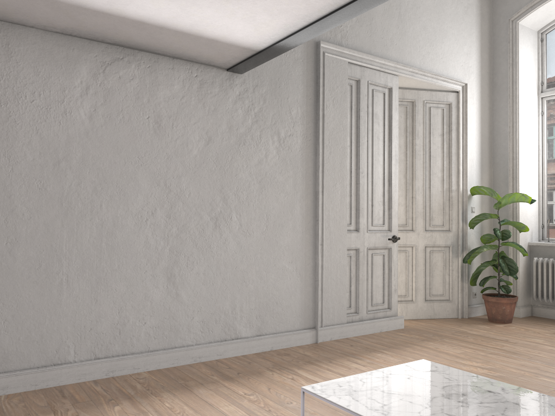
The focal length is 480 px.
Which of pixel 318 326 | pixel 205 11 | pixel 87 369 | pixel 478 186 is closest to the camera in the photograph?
pixel 205 11

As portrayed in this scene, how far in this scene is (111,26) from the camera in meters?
3.27

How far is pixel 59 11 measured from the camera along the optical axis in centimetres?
305

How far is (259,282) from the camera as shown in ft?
14.1

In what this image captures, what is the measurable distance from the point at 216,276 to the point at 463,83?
160 inches

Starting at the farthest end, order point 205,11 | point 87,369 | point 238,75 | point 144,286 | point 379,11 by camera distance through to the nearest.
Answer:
point 379,11 > point 238,75 > point 144,286 > point 87,369 > point 205,11

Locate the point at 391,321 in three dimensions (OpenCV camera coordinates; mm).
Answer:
(1239, 1234, 5198)

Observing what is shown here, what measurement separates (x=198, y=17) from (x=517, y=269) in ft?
14.8

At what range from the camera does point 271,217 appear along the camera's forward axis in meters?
4.38

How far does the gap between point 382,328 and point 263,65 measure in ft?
9.69

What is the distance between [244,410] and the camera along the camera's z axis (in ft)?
9.53

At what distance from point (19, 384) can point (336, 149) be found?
3346 millimetres

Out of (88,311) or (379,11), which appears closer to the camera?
(88,311)

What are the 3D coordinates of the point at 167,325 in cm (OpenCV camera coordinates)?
(-87, 93, 380)

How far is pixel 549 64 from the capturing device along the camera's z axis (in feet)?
20.7

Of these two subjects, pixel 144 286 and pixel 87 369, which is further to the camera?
pixel 144 286

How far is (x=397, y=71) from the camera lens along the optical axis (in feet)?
17.6

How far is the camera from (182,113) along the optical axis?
12.8 feet

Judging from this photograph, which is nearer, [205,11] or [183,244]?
[205,11]

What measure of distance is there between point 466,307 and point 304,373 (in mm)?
3123

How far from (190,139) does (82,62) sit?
966 millimetres

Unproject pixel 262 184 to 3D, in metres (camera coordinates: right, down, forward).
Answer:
(-0.14, -0.21, 4.33)

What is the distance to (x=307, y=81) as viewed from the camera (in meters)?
4.65
